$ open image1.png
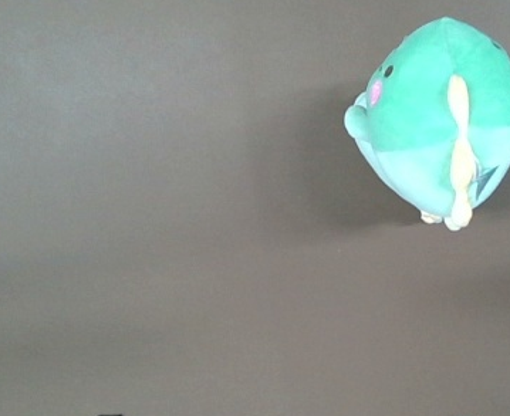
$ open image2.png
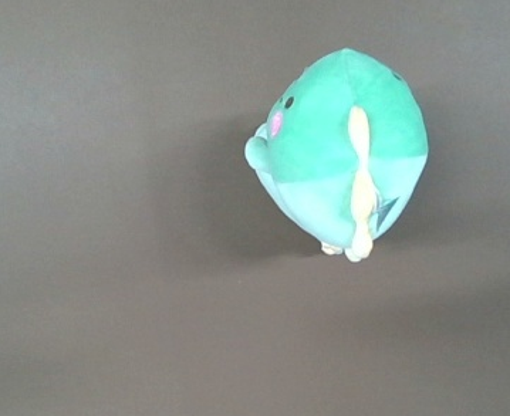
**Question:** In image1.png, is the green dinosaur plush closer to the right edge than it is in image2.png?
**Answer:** yes

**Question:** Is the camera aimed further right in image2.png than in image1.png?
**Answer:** yes

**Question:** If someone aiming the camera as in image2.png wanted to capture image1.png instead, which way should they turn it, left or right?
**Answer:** left

